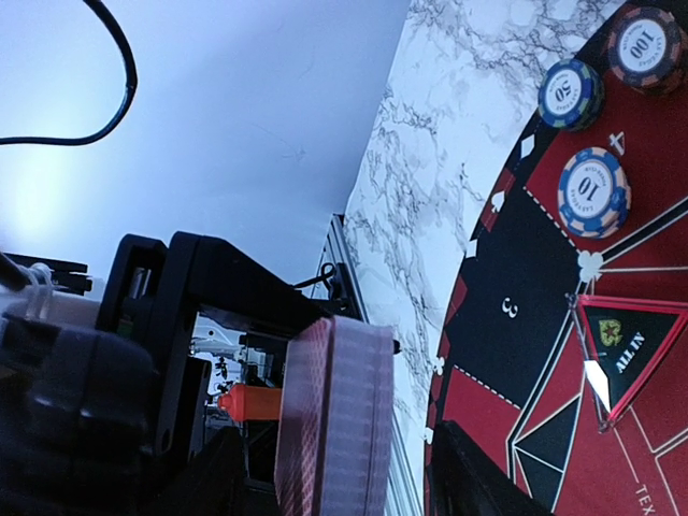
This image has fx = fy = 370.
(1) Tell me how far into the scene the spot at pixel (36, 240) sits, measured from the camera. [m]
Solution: 0.610 meters
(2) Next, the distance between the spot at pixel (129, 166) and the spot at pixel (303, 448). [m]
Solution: 0.608 meters
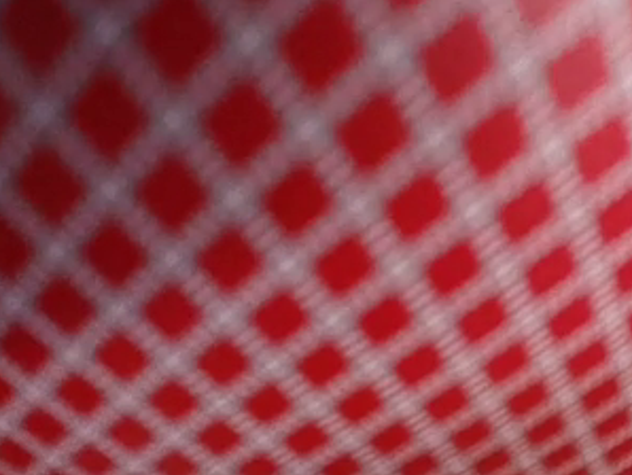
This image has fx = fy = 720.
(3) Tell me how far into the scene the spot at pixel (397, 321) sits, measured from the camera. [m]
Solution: 0.041 meters
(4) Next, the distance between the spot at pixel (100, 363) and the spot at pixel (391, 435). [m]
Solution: 0.019 meters
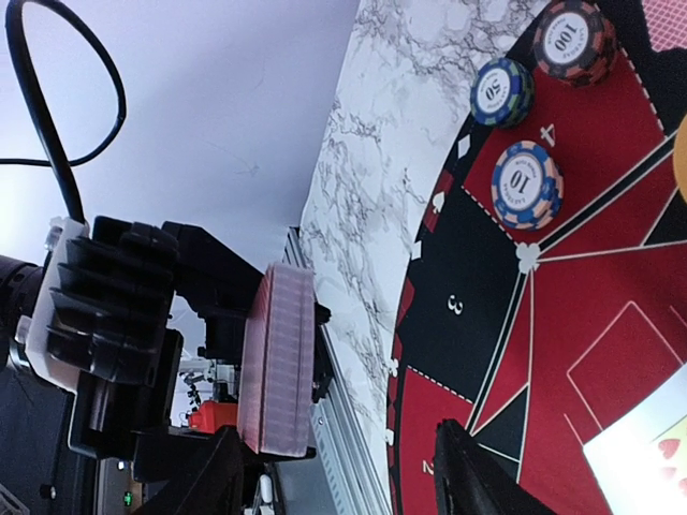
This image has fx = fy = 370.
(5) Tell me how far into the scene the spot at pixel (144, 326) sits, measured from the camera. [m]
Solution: 0.065 meters
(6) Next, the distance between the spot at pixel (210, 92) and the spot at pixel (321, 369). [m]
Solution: 0.418 meters
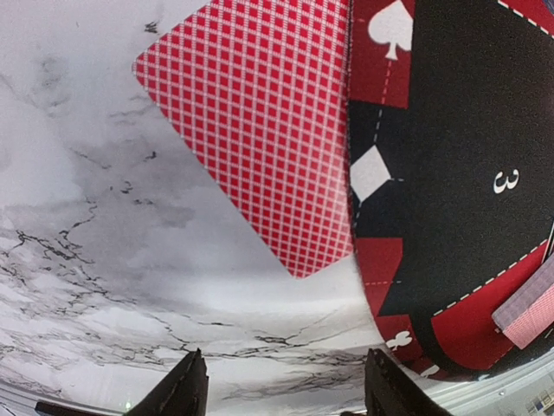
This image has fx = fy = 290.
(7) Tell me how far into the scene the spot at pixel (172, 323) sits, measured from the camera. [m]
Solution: 0.111 meters
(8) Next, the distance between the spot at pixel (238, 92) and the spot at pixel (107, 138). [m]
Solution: 0.040 meters
